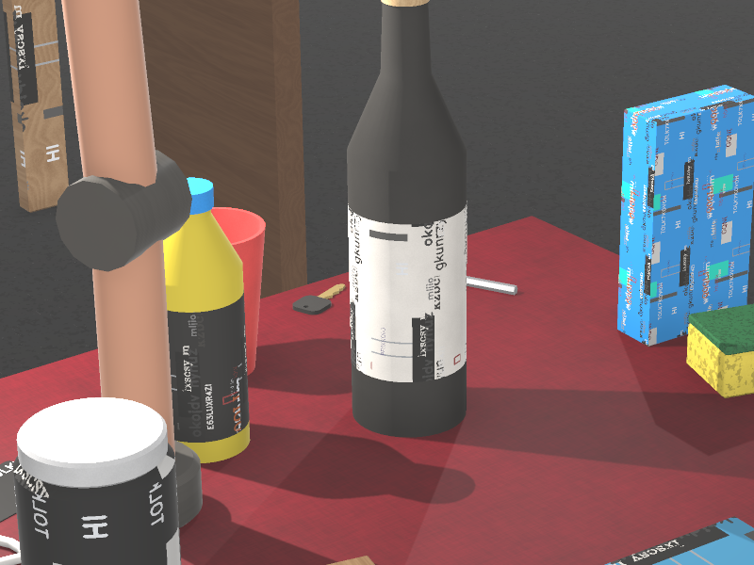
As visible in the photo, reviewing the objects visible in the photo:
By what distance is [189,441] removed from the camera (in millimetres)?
1420

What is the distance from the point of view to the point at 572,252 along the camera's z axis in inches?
68.17

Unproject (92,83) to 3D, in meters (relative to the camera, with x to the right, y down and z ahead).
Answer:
(-0.158, -0.111, 1.242)

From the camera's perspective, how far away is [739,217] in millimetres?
1581

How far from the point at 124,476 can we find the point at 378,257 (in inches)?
11.48

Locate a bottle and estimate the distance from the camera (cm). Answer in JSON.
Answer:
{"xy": [206, 333], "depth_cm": 139.1}

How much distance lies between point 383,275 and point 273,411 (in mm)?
141

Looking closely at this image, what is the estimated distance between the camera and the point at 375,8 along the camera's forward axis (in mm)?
5262

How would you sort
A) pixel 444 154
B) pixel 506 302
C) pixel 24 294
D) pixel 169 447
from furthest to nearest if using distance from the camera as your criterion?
pixel 24 294
pixel 506 302
pixel 444 154
pixel 169 447

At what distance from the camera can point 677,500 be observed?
4.507 feet

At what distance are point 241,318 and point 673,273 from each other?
0.332 metres

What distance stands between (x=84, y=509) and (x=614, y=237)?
2.849 metres

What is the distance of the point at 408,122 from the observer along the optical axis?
1379 mm

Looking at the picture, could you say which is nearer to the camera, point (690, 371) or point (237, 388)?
point (237, 388)

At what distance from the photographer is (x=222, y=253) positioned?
4.552 ft

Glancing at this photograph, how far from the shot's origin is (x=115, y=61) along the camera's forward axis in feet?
4.058

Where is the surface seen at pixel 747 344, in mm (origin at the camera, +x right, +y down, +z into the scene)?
(247, 41, 1487)

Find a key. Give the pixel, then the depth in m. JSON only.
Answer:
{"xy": [318, 301], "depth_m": 1.646}
